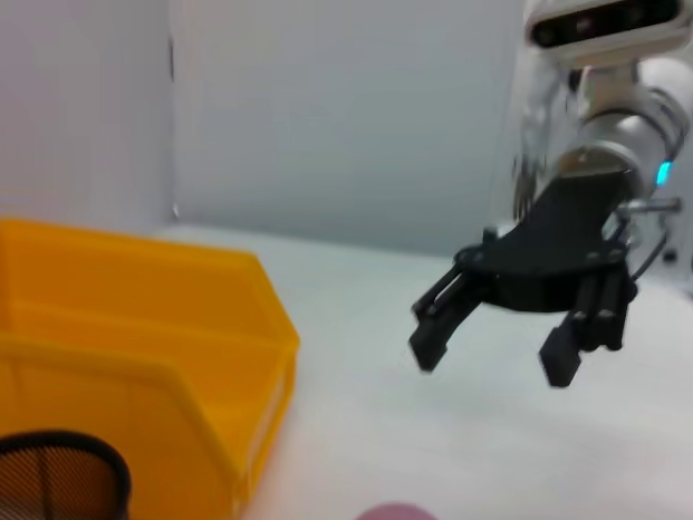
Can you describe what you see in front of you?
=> A white work surface with pale walls behind it has a yellow-orange plastic bin on the left and a black mesh object at the lower left. On the right, a robot arm with a black two-fingered gripper reaches over the surface. Part of a rounded pink object shows at the bottom edge.
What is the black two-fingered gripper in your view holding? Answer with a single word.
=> Nothing
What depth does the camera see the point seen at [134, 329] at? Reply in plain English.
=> The z-distance from the camera to the point seen at [134, 329] is 480 mm.
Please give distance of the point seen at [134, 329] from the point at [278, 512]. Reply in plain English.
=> The 3D distance between the point seen at [134, 329] and the point at [278, 512] comes to 165 mm.
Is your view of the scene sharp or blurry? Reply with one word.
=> Blurry
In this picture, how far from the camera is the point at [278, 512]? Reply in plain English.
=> Measured from the camera, the point at [278, 512] is 411 mm away.
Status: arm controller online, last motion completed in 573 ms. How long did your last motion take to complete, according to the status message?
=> My last motion took 573 ms to complete.
